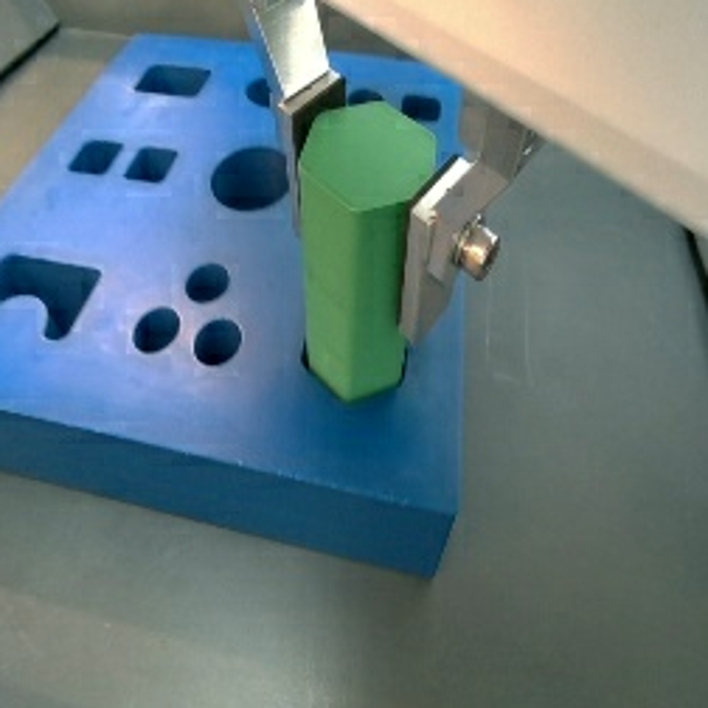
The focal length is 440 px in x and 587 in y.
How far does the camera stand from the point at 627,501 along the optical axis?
197 mm

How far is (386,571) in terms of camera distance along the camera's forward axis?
0.179 m

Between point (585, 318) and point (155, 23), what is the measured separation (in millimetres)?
401

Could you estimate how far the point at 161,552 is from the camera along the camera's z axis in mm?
180

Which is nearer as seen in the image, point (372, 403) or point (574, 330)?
point (372, 403)

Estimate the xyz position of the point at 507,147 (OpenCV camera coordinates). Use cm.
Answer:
(3.4, -3.4, 9.7)

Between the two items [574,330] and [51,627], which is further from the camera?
[574,330]

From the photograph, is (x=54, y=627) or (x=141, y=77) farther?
(x=141, y=77)

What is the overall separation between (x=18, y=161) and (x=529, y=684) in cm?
39.2

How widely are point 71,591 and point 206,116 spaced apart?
0.627ft

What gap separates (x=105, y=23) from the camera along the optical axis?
40.0 cm

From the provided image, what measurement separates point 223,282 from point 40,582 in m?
0.118

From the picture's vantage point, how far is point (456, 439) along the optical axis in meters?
0.152

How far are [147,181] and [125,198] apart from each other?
3.1 cm

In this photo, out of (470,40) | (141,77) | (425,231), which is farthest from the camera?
(141,77)

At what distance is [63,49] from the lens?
390 mm

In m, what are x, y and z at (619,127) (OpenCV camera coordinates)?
(0.039, -0.025, 0.064)

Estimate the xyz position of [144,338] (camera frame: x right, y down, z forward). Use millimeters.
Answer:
(-87, -5, 179)

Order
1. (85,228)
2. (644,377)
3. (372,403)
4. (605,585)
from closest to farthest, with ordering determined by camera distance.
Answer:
(372,403), (605,585), (85,228), (644,377)

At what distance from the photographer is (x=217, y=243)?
19.8 cm

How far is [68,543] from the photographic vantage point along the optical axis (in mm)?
180

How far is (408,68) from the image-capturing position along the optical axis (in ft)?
0.903

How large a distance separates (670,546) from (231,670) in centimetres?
18.3
